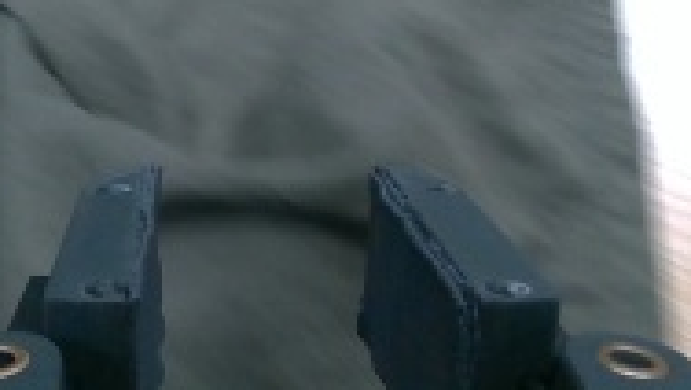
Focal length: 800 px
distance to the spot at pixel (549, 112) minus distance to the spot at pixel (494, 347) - 15.2 centimeters
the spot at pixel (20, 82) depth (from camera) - 21.5 centimeters
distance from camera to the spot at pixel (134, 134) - 20.9 centimeters
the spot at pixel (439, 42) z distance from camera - 23.4 centimeters
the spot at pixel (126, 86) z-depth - 22.0 centimeters
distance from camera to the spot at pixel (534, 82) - 23.4 centimeters
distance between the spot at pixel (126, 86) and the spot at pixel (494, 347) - 16.8 centimeters
